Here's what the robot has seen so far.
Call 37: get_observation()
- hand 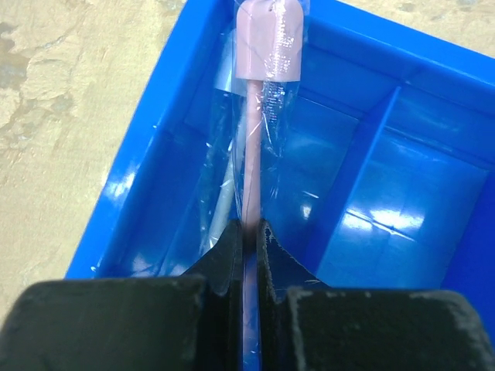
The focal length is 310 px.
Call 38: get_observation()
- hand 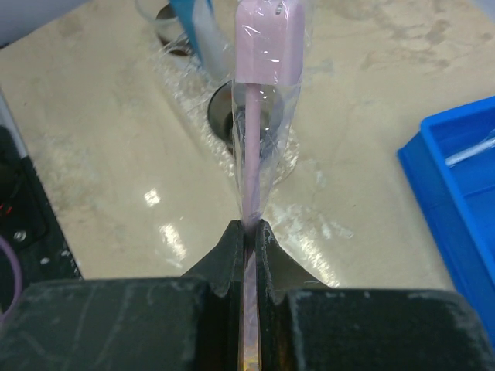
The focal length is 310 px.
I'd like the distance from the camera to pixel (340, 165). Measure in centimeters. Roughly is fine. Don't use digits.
Forty-two centimetres.
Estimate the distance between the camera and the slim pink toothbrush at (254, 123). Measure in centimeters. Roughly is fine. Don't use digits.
Twelve centimetres.
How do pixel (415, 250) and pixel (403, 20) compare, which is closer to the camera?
Pixel (415, 250).
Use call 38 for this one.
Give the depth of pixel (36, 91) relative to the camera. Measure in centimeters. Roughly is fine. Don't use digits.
Forty-nine centimetres.
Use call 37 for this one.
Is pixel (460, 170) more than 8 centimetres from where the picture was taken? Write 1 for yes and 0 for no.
1
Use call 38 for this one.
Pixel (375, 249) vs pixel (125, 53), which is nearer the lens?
Pixel (375, 249).
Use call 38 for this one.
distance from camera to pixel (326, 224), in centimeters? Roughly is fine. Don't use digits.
Forty centimetres.
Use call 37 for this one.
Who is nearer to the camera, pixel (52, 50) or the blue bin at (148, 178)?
The blue bin at (148, 178).
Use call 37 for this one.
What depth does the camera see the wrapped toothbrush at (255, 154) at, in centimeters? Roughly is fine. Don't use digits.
Twelve centimetres.
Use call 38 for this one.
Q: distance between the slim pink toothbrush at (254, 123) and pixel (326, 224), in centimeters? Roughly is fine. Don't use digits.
Thirty-one centimetres.
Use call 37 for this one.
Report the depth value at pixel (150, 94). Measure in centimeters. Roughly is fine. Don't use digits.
Twelve centimetres.
